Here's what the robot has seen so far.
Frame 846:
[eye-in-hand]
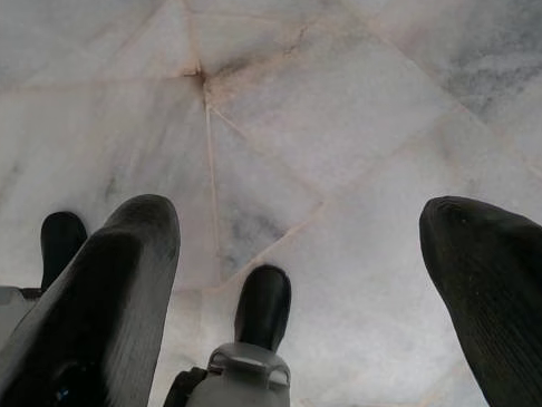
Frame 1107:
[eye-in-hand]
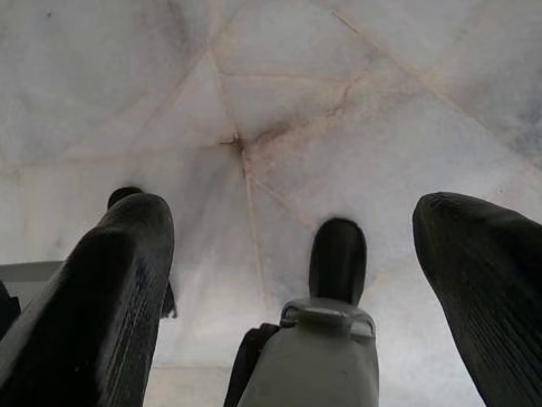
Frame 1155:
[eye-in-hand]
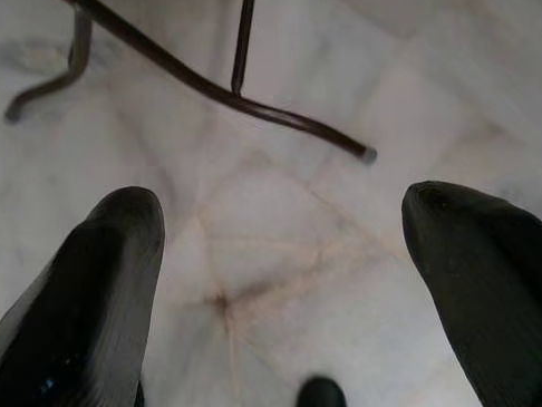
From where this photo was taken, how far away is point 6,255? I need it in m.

0.737 meters

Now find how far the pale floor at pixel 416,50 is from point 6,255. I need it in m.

0.792 meters

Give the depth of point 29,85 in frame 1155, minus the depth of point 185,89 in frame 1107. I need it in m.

0.168 meters

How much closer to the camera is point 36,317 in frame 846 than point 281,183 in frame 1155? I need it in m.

0.642 meters

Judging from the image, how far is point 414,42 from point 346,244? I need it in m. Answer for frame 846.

0.300 meters

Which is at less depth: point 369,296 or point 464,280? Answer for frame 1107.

point 464,280

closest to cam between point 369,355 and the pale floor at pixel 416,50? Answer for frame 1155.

point 369,355

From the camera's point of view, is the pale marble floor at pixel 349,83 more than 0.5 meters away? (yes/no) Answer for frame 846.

yes

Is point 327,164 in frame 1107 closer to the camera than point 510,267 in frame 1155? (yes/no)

no

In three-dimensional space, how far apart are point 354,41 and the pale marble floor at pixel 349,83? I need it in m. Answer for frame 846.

0.060 meters

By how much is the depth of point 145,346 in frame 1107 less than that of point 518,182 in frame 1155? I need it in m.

0.616 meters

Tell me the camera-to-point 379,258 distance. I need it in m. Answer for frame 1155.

0.664 meters

